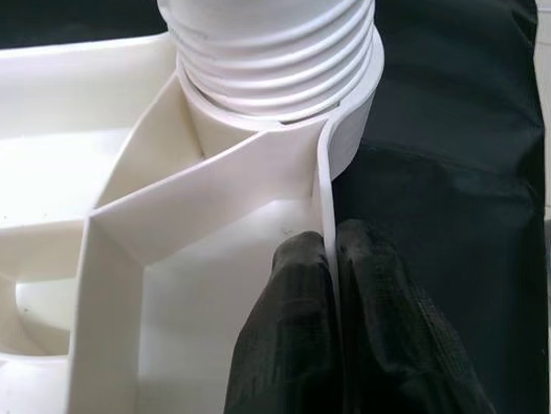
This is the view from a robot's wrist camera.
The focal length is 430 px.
- farther from camera (the point at (257, 22) vs the point at (76, 344)): The point at (76, 344)
- estimated depth of the point at (230, 31): 90 mm
- sensor-to-point at (179, 178) distance: 120 mm
- camera range to the point at (425, 323): 61 mm
- distance from camera to the point at (49, 211): 171 mm
- sensor-to-point at (404, 189) distance: 161 mm
- dist the point at (76, 344) to the point at (257, 22): 90 mm
